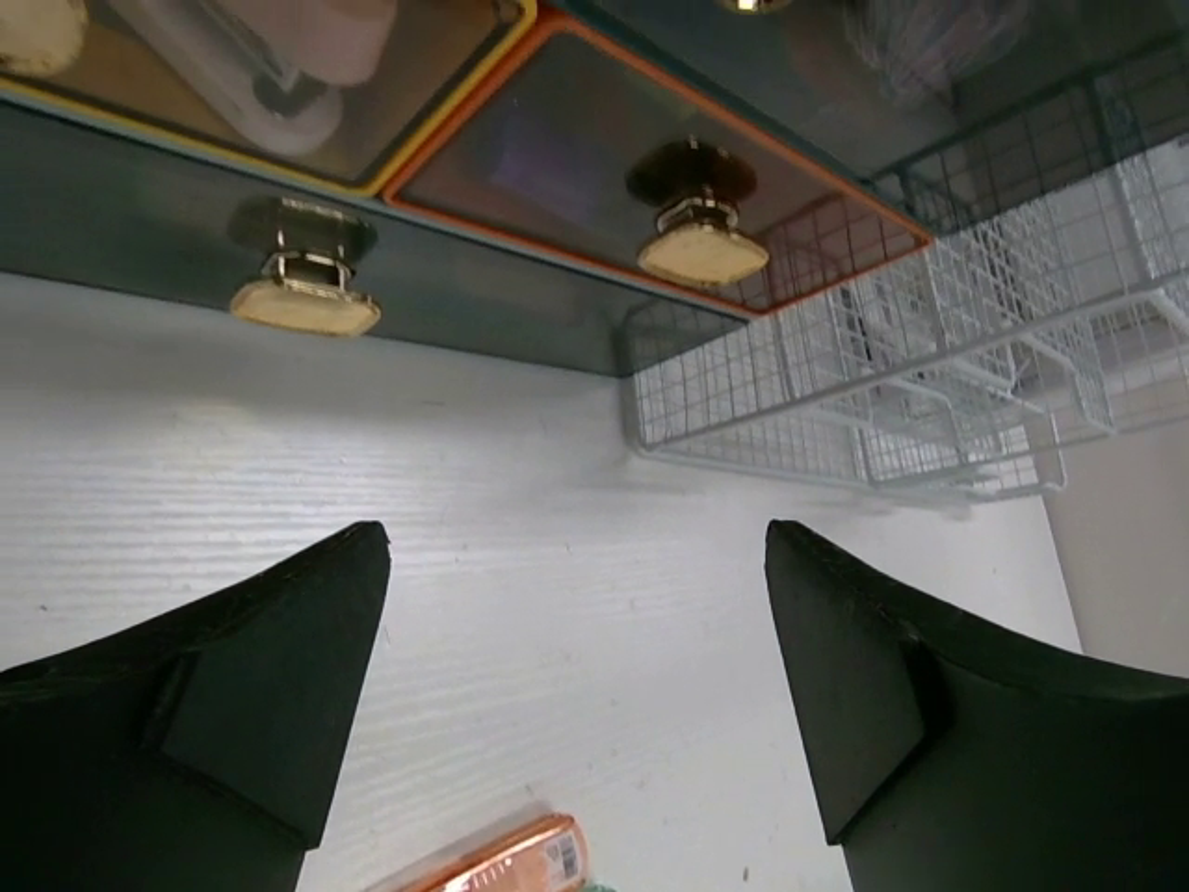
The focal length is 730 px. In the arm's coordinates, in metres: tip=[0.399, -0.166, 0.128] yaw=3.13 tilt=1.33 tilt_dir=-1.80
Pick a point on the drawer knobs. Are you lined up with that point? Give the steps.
Drawer knobs: at (701, 251)
Spot straight below the gripper: (337, 605)
Gap right in the picture ≈ 0.042 m
Gap up in the picture ≈ 0.087 m
Picture right, in the arm's axes = (cos(yaw), sin(yaw)) = (cos(3.13), sin(3.13)) = (-1.000, 0.012)
Picture up, in the arm's axes = (-sin(yaw), cos(yaw)) = (-0.012, -1.000)
Move = gap right × picture right + gap up × picture up = 0.042 × (-1.000, 0.012) + 0.087 × (-0.012, -1.000) = (-0.043, -0.086) m
New position = tip + move = (0.399, -0.166) + (-0.043, -0.086) = (0.356, -0.252) m
Distance to move = √((-0.043)² + (-0.086)²) = 0.096 m
Lined up (within 0.02 m)? 0.096 ≥ 0.02, so no
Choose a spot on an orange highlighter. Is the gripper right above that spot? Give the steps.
Orange highlighter: at (493, 865)
Spot straight below the gripper: (337, 605)
Gap right in the picture ≈ 0.057 m
Gap up in the picture ≈ -0.079 m
Picture right, in the arm's axes = (cos(yaw), sin(yaw)) = (cos(3.13), sin(3.13)) = (-1.000, 0.012)
Picture up, in the arm's axes = (-sin(yaw), cos(yaw)) = (-0.012, -1.000)
Move = gap right × picture right + gap up × picture up = 0.057 × (-1.000, 0.012) + (-0.079) × (-0.012, -1.000) = (-0.056, 0.080) m
New position = tip + move = (0.399, -0.166) + (-0.056, 0.080) = (0.343, -0.086) m
Distance to move = √((-0.056)² + 0.080²) = 0.098 m
Lined up (within 0.02 m)? 0.098 ≥ 0.02, so no
